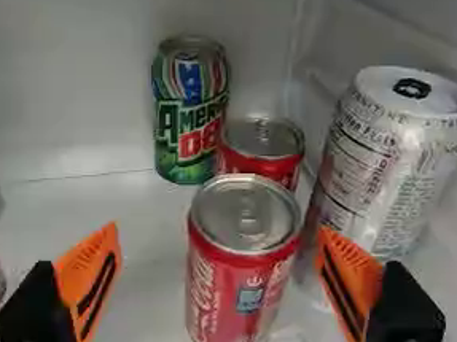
> If the picture were mirrored top-to-bottom, would the green can at column 191, row 66 then sit nearer the top edge than the gripped can at column 244, row 221?
No.
> If the screen darkens row by row starting at the top, which of the green can at column 191, row 66 or the gripped can at column 244, row 221 goes dark first?
The green can.
